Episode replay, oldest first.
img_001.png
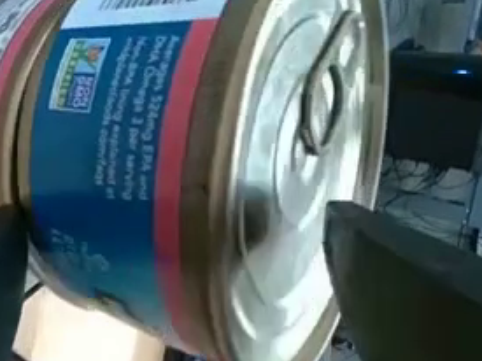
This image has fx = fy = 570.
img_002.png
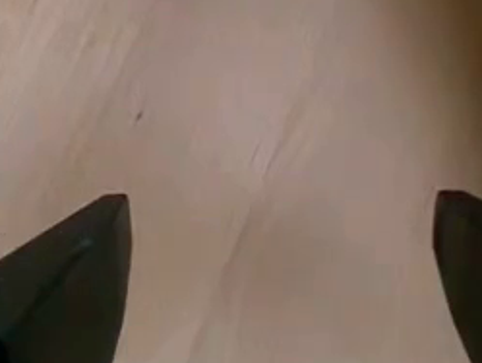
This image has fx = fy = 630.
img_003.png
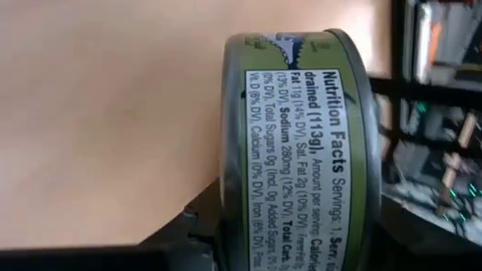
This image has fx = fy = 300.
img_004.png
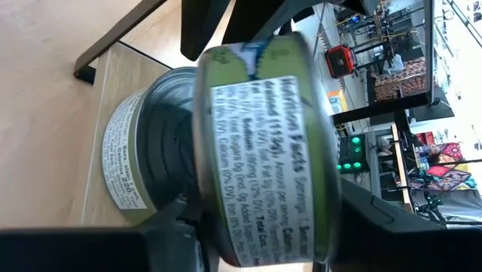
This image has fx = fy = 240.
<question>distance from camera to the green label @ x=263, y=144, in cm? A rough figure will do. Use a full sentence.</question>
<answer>From where the picture was taken, the green label @ x=263, y=144 is about 7 centimeters away.</answer>
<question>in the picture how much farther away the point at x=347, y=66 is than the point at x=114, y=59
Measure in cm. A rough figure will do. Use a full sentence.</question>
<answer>The range offset of the point at x=347, y=66 beyond the point at x=114, y=59 is 368 centimeters.</answer>
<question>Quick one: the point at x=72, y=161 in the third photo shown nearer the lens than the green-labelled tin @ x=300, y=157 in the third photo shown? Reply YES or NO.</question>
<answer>NO.</answer>
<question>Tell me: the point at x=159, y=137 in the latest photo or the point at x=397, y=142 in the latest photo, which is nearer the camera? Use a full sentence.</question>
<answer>Between the point at x=159, y=137 in the latest photo and the point at x=397, y=142 in the latest photo, the one closer to the camera is the point at x=159, y=137 in the latest photo.</answer>
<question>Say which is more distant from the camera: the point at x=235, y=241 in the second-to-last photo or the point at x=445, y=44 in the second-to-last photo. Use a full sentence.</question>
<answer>Between the point at x=235, y=241 in the second-to-last photo and the point at x=445, y=44 in the second-to-last photo, the more distant from the lens is the point at x=445, y=44 in the second-to-last photo.</answer>
